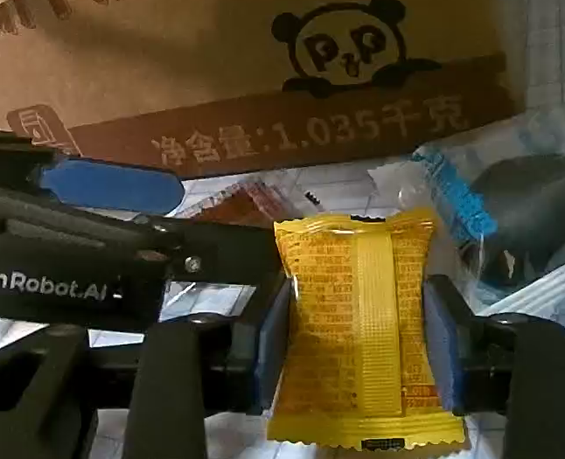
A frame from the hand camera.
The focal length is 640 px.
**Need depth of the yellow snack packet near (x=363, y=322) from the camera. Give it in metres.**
0.138 m.

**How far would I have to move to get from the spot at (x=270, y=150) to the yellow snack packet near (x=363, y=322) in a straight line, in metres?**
0.124 m.

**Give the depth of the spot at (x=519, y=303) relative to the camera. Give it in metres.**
0.147 m.

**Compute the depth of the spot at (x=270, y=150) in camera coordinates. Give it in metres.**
0.250 m.

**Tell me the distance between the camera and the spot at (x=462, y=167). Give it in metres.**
0.189 m.

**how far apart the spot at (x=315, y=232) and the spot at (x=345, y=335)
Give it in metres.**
0.026 m.

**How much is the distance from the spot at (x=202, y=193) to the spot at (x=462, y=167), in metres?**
0.115 m.

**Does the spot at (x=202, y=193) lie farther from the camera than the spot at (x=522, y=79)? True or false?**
True.

